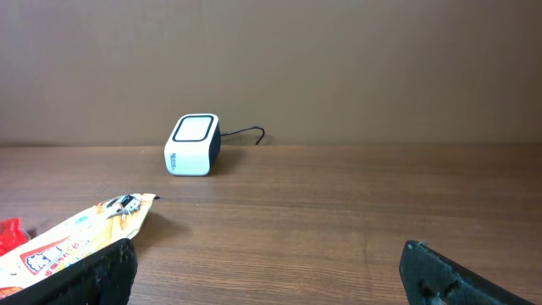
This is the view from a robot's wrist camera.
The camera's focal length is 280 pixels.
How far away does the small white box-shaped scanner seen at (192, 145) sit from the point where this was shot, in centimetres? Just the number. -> 51
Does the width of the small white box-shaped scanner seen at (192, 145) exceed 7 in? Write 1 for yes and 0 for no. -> 0
